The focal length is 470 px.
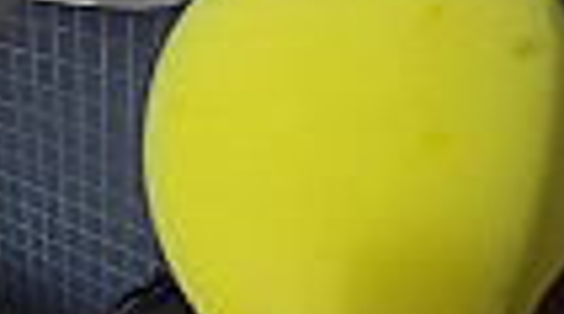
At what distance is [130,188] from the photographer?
0.794m

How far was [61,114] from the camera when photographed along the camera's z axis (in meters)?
0.816

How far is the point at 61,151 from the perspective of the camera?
84.4 cm

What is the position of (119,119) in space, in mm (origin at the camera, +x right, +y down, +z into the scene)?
(-265, -60, 759)

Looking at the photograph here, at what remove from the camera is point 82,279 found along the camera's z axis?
92.7 centimetres

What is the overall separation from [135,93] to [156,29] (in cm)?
11.0

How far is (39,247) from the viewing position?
0.957m

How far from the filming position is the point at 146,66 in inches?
27.79

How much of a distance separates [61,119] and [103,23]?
20.7cm

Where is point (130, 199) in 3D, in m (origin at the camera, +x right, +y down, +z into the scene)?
(-0.263, 0.074, 0.802)

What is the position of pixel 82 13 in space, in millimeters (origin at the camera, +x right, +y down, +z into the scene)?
(-311, -224, 729)

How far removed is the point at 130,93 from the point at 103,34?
0.097 m

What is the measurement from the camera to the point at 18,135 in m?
0.882

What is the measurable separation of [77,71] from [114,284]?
40.7cm

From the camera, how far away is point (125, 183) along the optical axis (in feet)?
2.615

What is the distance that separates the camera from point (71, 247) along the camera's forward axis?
911 mm

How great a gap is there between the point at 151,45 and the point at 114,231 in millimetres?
357
